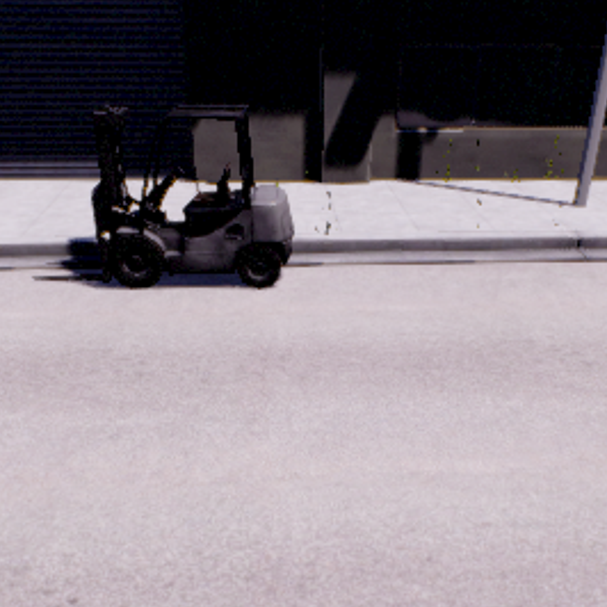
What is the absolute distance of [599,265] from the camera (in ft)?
37.6

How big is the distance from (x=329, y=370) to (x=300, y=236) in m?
4.12

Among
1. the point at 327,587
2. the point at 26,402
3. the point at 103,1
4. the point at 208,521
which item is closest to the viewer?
the point at 327,587

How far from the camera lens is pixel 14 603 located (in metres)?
4.73

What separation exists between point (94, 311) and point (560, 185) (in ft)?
32.3

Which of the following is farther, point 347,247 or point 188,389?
point 347,247

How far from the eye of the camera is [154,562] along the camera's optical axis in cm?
512

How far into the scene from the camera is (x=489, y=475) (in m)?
6.17

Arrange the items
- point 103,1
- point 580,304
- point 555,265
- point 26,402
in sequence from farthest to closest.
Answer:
1. point 103,1
2. point 555,265
3. point 580,304
4. point 26,402

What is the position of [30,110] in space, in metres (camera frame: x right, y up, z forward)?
(-5.15, 3.45, 14.88)

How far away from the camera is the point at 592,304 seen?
32.7ft

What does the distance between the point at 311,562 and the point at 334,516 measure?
0.58 meters

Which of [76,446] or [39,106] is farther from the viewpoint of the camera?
[39,106]

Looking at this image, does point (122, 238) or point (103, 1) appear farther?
point (103, 1)

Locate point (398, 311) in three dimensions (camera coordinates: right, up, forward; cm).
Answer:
(125, -18, 970)

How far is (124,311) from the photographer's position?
9.67 metres

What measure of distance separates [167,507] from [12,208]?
9.13 metres

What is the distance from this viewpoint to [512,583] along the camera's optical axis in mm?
4914

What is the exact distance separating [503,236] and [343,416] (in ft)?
19.2

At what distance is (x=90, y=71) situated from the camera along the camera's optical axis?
48.3 ft

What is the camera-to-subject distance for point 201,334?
900 centimetres

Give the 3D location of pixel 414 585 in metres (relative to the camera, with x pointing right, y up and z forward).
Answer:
(0.79, -2.01, 4.89)

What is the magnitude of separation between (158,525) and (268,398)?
2.24 m
